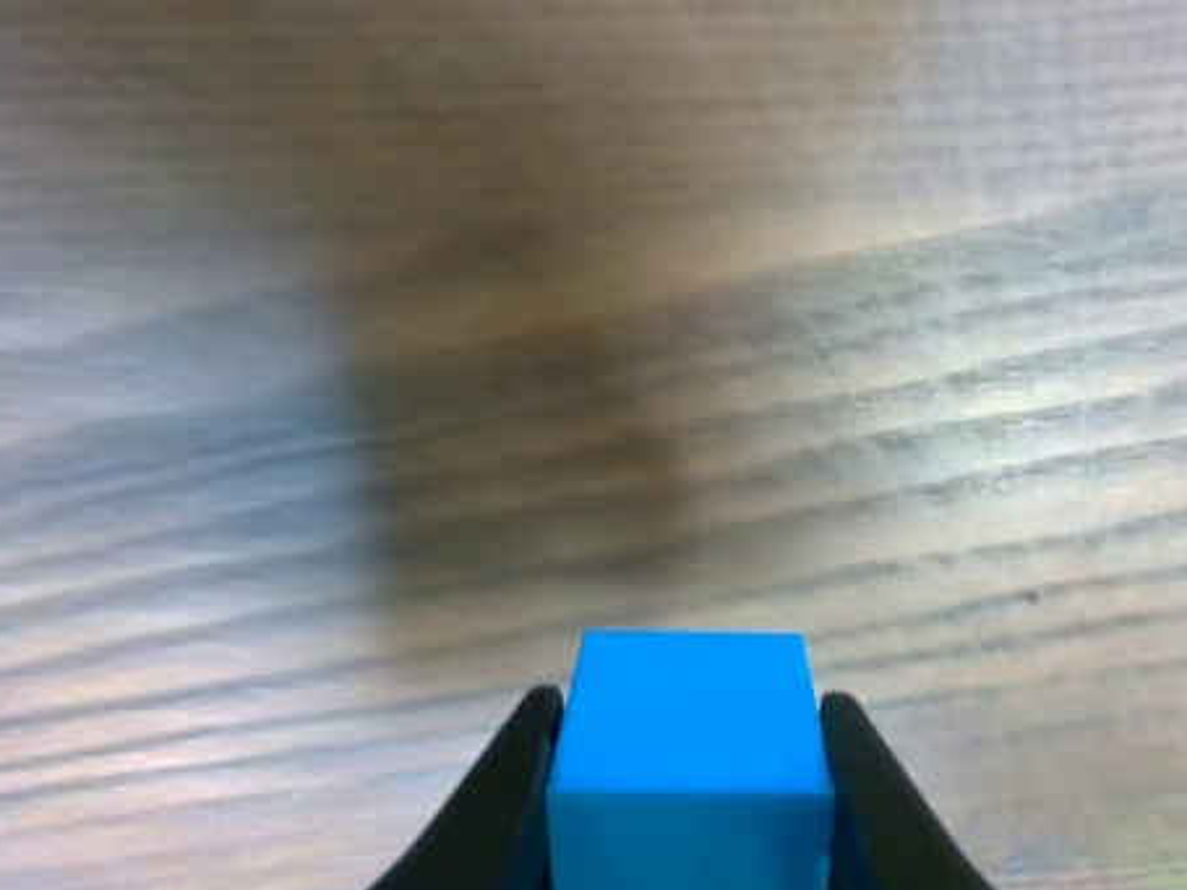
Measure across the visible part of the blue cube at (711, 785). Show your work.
Actual size ≈ 2.4 cm
Edges: (551, 785), (830, 785)
Size in pixels = 830 - 551 = 279 px
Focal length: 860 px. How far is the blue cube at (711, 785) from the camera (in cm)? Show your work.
Depth = focal length · actual size / size in pixels = 860 · 2.4 / 279 = 7.4 cm
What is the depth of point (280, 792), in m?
0.138
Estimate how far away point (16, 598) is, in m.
0.122
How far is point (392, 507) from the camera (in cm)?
12.1
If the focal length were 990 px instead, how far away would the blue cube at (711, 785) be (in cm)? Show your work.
Depth = focal length · actual size / size in pixels = 990 · 2.4 / 279 = 8.5 cm
